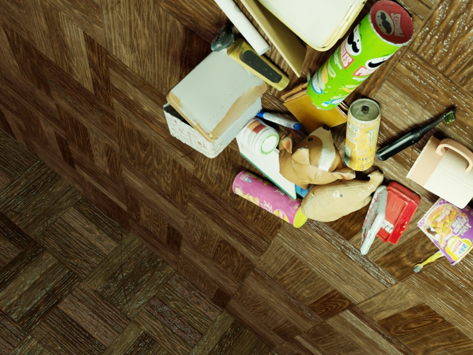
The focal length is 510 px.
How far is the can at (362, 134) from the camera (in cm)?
94.0
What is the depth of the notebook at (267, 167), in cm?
122.8
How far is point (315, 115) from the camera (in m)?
0.964
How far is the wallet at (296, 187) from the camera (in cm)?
120.6
